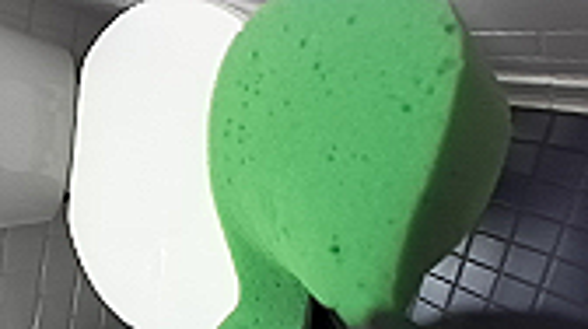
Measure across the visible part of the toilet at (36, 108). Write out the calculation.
Actual span ≈ 32.7 cm
Edge pixels: (36, 40), (36, 222)
Apparent span = 222 - 40 = 182 px
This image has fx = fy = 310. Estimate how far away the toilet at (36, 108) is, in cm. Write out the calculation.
Distance from the camera = focal length × actual span / apparent span = 310 × 32.7 / 182 = 55.7 cm
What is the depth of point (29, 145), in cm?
51.3
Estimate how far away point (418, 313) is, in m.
0.56
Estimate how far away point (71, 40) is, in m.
0.66
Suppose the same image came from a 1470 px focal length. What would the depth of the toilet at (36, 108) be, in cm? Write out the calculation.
Distance from the camera = focal length × actual span / apparent span = 1470 × 32.7 / 182 = 264.1 cm
